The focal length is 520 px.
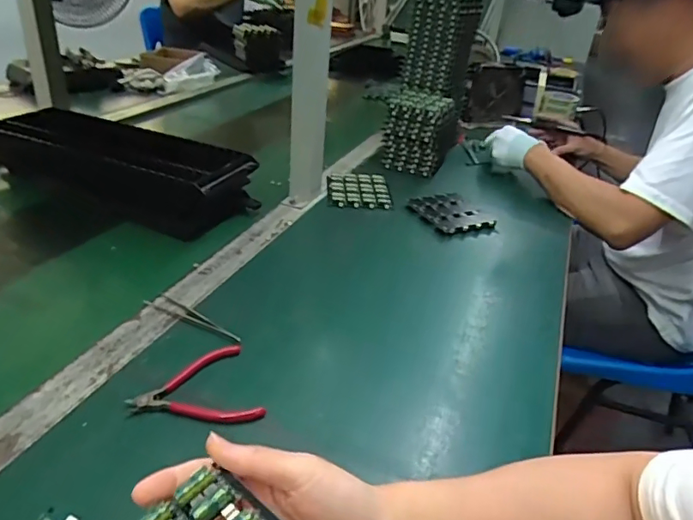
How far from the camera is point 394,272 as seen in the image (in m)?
0.718

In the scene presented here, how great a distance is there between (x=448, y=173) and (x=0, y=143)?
75.2 centimetres

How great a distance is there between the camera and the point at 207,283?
635mm

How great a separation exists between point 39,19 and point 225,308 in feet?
2.589

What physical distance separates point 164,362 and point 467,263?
42.9 centimetres

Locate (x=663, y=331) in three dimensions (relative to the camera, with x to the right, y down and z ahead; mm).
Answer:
(610, 138, 998)

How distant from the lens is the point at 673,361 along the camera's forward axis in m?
1.004

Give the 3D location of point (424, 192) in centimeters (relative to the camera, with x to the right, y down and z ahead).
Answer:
(13.8, -11.8, 90.9)

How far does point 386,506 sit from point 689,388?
3.035 feet

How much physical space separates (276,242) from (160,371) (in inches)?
11.48

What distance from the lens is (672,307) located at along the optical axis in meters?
0.965

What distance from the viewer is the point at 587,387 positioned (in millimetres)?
1044

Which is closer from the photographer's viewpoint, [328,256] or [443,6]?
[328,256]

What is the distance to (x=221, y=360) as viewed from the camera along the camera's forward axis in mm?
517

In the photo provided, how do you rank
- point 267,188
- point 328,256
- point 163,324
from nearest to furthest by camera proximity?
point 163,324 < point 328,256 < point 267,188

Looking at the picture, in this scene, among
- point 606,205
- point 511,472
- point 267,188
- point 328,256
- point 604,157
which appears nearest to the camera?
point 511,472

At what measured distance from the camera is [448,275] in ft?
2.338

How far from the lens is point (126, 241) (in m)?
0.722

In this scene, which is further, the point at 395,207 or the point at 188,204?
the point at 395,207

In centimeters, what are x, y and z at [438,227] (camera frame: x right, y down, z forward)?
(14.3, -5.0, 80.4)

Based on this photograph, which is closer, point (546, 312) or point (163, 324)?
point (163, 324)

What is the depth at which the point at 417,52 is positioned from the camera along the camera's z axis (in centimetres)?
106.6

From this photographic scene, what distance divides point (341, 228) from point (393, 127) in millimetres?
285
